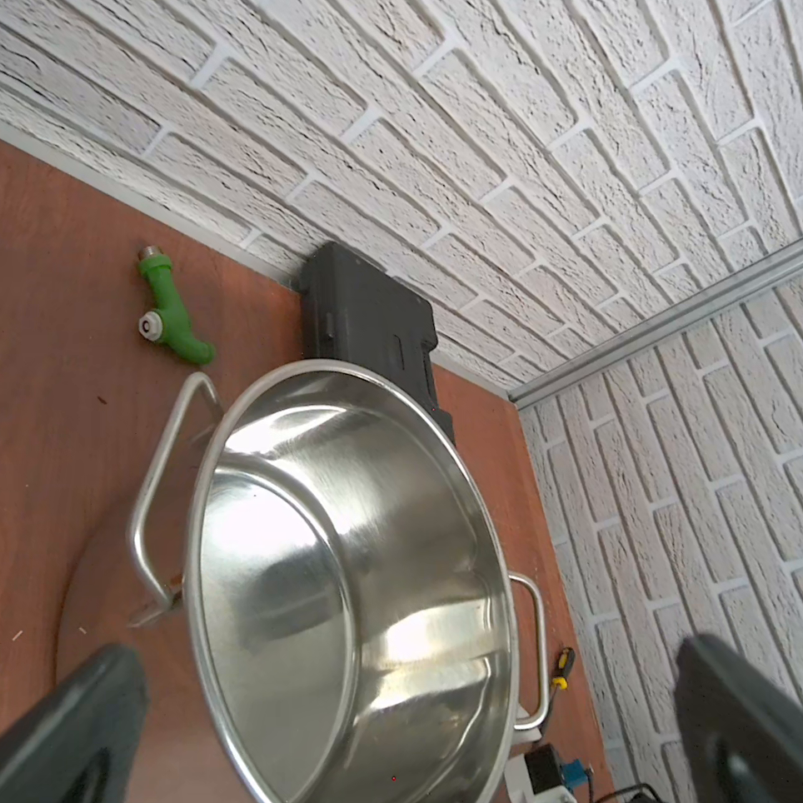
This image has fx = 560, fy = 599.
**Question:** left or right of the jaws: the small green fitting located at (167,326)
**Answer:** left

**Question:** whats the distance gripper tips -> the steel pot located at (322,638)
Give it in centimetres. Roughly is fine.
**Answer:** 42 centimetres

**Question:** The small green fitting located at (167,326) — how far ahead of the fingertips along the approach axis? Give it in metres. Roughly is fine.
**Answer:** 0.35 metres

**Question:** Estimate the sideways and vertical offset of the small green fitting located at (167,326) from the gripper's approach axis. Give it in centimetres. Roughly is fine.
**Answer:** left 20 centimetres / down 11 centimetres

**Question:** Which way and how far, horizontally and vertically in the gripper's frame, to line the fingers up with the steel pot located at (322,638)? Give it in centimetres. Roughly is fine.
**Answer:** left 8 centimetres / down 33 centimetres

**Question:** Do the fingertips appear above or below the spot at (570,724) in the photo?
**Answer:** above

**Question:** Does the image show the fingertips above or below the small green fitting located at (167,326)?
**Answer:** below

